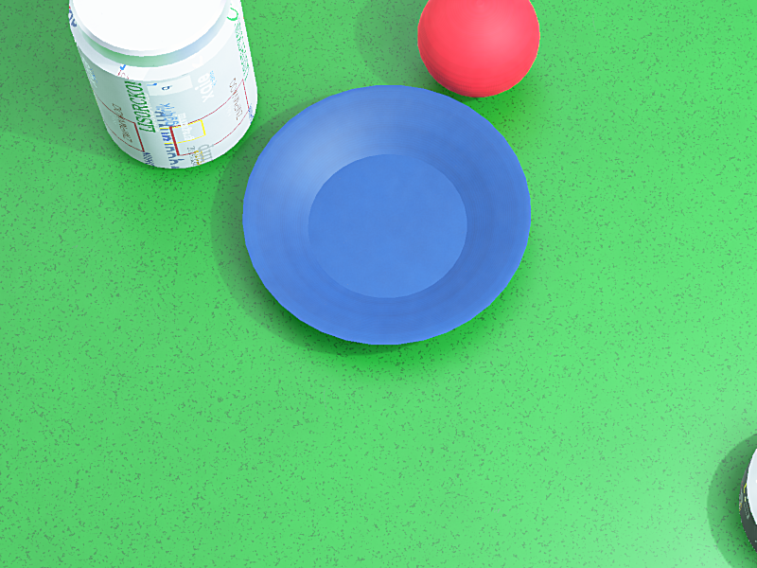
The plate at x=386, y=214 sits 971 millimeters from the camera.
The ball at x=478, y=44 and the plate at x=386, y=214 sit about 104 millimeters from each other.
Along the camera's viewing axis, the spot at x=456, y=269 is 955 millimeters out.
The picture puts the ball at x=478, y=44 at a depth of 948 millimeters.
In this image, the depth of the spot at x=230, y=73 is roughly 930 millimeters.
